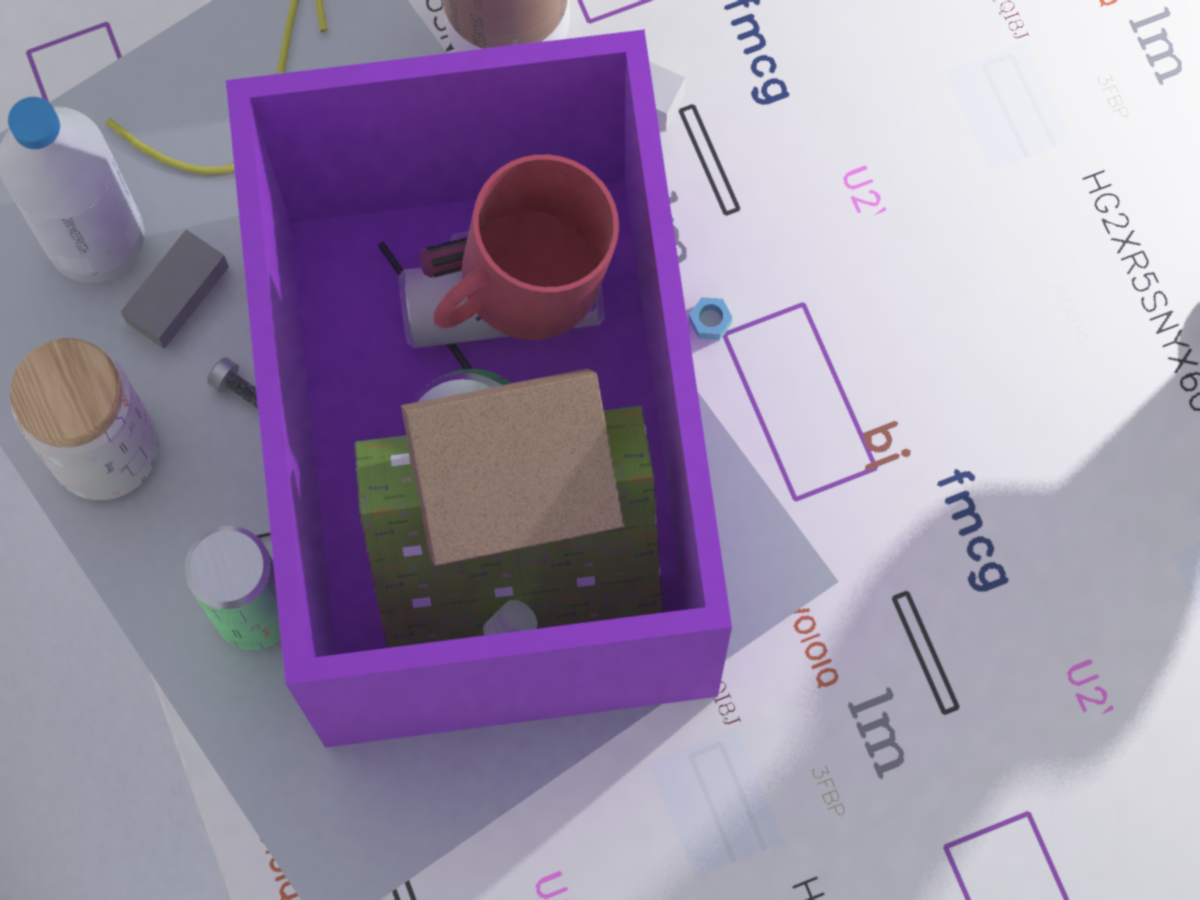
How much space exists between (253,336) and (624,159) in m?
0.339

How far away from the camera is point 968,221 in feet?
6.090

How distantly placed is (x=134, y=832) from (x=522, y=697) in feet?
2.839

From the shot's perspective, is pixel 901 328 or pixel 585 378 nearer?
pixel 585 378

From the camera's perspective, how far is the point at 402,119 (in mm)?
1709

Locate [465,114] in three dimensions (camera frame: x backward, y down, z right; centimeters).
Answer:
(-171.4, -21.4, -8.6)

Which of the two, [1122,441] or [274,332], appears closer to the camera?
[274,332]

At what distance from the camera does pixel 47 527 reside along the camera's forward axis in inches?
98.95

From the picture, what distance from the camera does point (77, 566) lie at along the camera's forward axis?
2503 mm

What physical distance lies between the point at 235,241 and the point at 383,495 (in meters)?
0.313

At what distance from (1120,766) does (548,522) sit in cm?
43.1

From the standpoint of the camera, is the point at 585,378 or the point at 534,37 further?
the point at 534,37

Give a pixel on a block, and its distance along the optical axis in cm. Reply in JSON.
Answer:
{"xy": [175, 289], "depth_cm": 181.9}

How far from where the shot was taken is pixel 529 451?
159.7 cm

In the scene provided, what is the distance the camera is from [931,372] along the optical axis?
182.7 cm

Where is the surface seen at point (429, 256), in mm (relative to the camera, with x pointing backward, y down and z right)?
(-1680, -121, -107)

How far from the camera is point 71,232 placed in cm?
175.2

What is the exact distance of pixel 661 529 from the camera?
1794mm
